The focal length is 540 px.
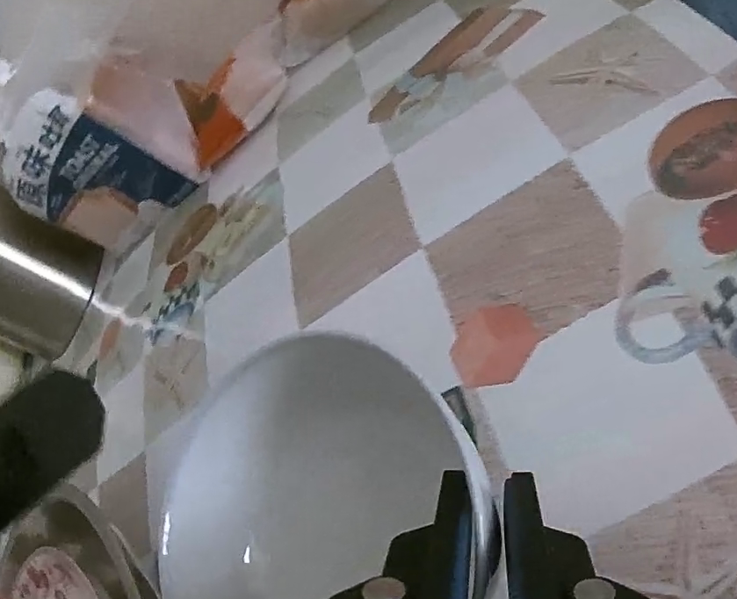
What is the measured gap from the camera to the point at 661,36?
18.5 centimetres

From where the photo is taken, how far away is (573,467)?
0.141 m

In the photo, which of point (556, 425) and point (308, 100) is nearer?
point (556, 425)

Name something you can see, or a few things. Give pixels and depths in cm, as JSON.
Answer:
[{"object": "tray", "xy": [120, 560], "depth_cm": 16.5}, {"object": "white bowl", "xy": [305, 472], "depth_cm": 15.7}]

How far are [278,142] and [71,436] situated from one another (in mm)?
270

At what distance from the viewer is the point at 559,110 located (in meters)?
0.202

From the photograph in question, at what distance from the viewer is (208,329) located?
28.9 cm

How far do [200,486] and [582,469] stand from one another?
119 mm

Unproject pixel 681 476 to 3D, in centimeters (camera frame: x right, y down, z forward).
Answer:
(8.2, 4.7, 12.0)

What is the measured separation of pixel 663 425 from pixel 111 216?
39.5 centimetres

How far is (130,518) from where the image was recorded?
0.274 m

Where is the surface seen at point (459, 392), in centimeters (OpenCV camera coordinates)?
(3.0, 3.1, 17.6)

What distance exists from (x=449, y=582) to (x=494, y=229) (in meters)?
0.144

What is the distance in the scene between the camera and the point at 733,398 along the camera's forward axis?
119mm

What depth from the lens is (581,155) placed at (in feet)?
0.607

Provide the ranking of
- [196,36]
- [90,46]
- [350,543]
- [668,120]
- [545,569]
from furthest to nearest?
[196,36]
[90,46]
[668,120]
[350,543]
[545,569]

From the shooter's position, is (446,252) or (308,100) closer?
(446,252)

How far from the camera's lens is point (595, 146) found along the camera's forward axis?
0.183m
